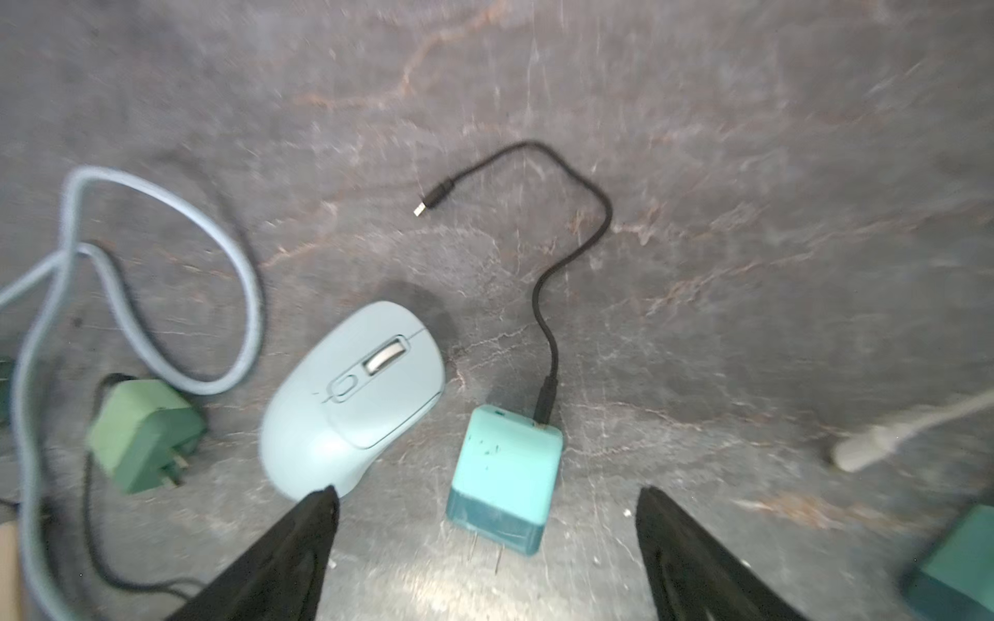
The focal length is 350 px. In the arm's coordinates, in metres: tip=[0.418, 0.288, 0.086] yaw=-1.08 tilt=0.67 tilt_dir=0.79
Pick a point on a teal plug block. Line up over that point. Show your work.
Teal plug block: at (506, 472)
Where the gripper would land: (516, 462)
Error right in the image ≈ -0.004 m
Error up in the image ≈ -0.003 m
Image right, in the arm's axes = (cos(yaw), sin(yaw)) = (cos(-1.08), sin(-1.08)) = (0.471, -0.882)
Image up, in the arm's axes = (-sin(yaw), cos(yaw)) = (0.882, 0.471)
Move = error right × image right + error up × image up = -0.004 × (0.471, -0.882) + (-0.003) × (0.882, 0.471) = (-0.005, 0.002) m
Goal = tip + move = (0.418, 0.288) + (-0.005, 0.002) = (0.413, 0.290) m
Length of the move = √((-0.005)² + 0.002²) = 0.005 m
Lined up already (within 0.02 m)? 0.005 < 0.02, so yes
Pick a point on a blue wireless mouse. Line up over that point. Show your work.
Blue wireless mouse: at (350, 397)
Where the gripper would land: (516, 462)
Error right in the image ≈ -0.071 m
Error up in the image ≈ 0.023 m
Image right, in the arm's axes = (cos(yaw), sin(yaw)) = (cos(-1.08), sin(-1.08)) = (0.471, -0.882)
Image up, in the arm's axes = (-sin(yaw), cos(yaw)) = (0.882, 0.471)
Move = error right × image right + error up × image up = -0.071 × (0.471, -0.882) + 0.023 × (0.882, 0.471) = (-0.013, 0.073) m
Goal = tip + move = (0.418, 0.288) + (-0.013, 0.073) = (0.405, 0.361) m
Length of the move = √((-0.013)² + 0.073²) = 0.074 m
Lined up already (within 0.02 m)? 0.074 ≥ 0.02, so no
